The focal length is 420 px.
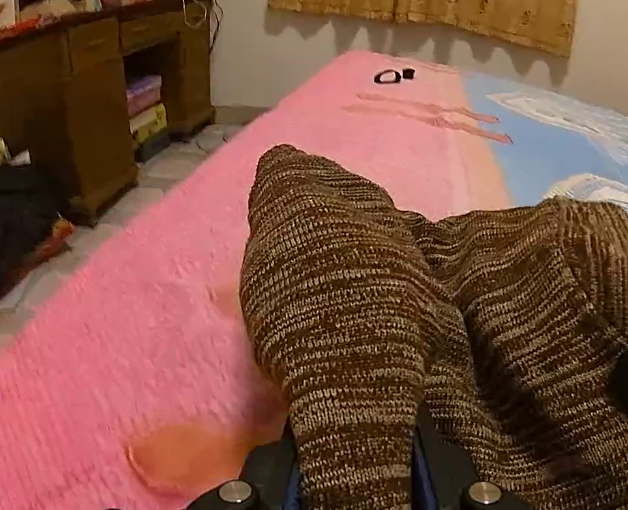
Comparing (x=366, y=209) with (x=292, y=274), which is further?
(x=366, y=209)

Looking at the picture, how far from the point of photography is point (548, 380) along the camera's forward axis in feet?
0.34

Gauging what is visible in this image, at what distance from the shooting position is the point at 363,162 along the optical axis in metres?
0.45

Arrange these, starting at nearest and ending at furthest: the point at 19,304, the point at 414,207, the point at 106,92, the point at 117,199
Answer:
the point at 414,207
the point at 19,304
the point at 106,92
the point at 117,199

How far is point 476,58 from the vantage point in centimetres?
183.3

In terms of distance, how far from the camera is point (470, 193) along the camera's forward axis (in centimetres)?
40.9

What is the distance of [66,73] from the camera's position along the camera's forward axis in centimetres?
108.6

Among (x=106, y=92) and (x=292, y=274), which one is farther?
(x=106, y=92)

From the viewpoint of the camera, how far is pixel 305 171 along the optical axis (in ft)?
0.51

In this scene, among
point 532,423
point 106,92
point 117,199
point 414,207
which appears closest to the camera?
point 532,423

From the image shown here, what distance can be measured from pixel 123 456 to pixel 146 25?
174.3 cm

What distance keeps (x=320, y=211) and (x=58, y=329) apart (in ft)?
0.67

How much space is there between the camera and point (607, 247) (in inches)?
4.25

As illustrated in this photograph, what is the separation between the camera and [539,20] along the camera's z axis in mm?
1577

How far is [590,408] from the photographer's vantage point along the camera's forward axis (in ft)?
0.30

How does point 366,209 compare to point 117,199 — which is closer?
point 366,209

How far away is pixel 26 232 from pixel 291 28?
155.8 centimetres

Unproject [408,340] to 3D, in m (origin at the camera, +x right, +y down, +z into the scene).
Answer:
(0.023, 0.021, 0.100)

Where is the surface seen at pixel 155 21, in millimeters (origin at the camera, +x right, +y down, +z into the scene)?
(-679, -991, 1472)

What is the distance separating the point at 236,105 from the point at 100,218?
1.10 metres

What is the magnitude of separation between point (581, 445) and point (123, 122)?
1675mm

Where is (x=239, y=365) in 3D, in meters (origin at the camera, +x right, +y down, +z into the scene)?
(-0.040, 0.058, 0.216)

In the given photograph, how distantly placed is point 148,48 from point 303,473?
2.00 m
